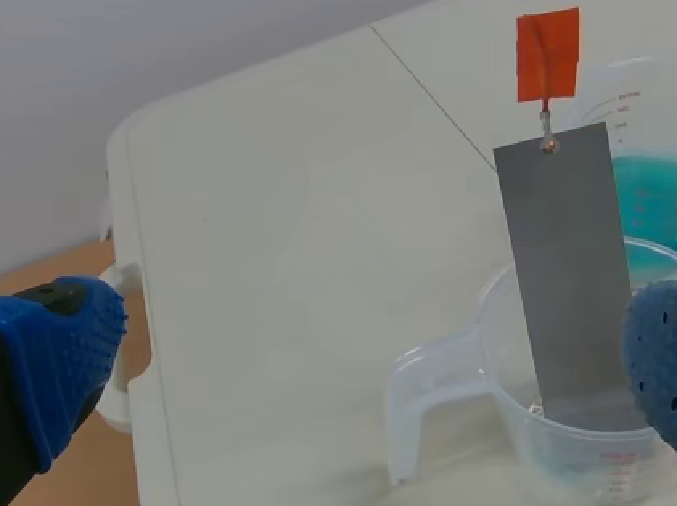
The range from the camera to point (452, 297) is 368 mm.
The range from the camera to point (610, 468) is 258 mm.
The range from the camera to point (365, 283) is 388 mm.
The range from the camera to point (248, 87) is 575 mm.
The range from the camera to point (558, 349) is 276 mm.
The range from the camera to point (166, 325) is 389 mm.
